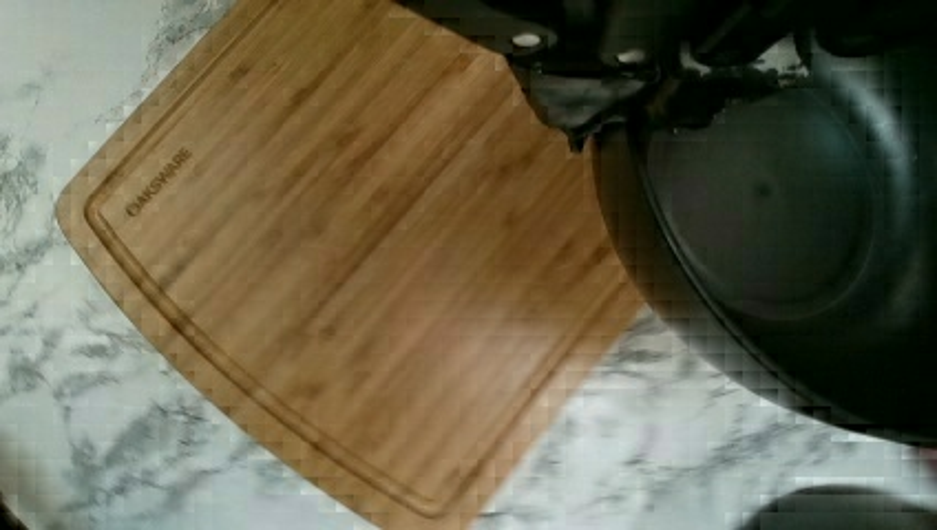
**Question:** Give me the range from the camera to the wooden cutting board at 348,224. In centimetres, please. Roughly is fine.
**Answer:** 39

